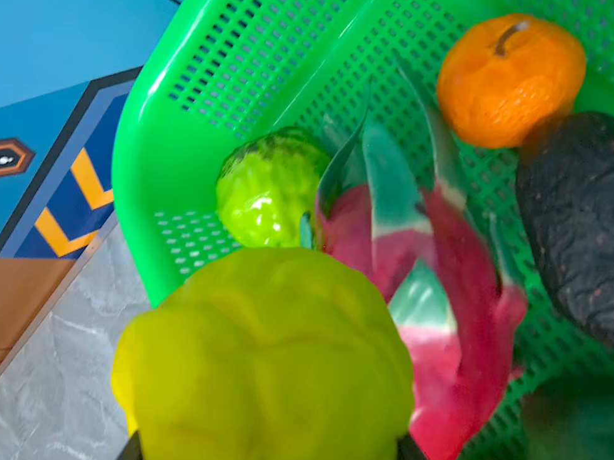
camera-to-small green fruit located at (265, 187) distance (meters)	0.229
